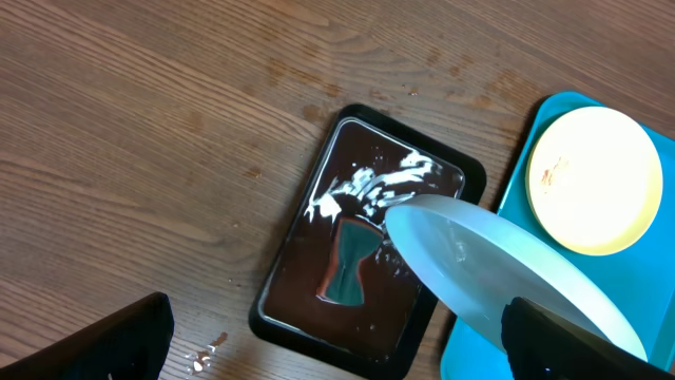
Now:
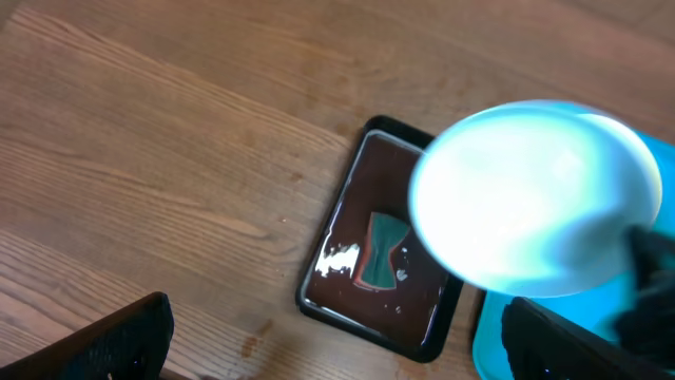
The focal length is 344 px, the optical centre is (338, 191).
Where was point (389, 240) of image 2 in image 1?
[359, 251]
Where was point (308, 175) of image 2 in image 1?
[267, 170]
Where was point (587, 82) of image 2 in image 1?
[604, 62]
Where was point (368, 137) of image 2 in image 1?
[342, 127]
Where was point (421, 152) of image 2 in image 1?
[405, 147]
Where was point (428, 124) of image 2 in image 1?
[414, 108]
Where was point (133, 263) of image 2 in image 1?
[60, 273]
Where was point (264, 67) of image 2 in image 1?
[213, 27]
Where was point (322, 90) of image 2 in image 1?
[287, 61]
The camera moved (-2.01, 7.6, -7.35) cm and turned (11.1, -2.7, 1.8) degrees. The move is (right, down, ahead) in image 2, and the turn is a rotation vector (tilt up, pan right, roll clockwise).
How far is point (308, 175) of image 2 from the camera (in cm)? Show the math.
Same point in image 1: (267, 170)
Lens distortion: small
Corrected for the turn = (267, 170) rotated by (-11.1, 2.7, -1.8) degrees = (284, 239)
Disparity in y = 239 − 175 = 64 px
Pixels from centre = 239 − 191 = 48 px
Depth = (focal length × move down − pixels from centre × move ahead) / disparity = (344 × 7.6 − 48 × (-7.35)) / 64 = (2614.4 − (-352.8)) / 64 = 2967.2 / 64 = 46.4 cm
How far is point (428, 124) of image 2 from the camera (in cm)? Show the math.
Same point in image 1: (414, 108)
Lens distortion: small
Corrected for the turn = (414, 108) rotated by (-11.1, 2.7, -1.8) degrees = (427, 173)
Disparity in y = 173 − 124 = 49 px
Pixels from centre = 173 − 191 = -18 px
Depth = (focal length × move down − pixels from centre × move ahead) / disparity = (344 × 7.6 − (-18) × (-7.35)) / 49 = (2614.4 − 132.3) / 49 = 2482.1 / 49 = 50.7 cm
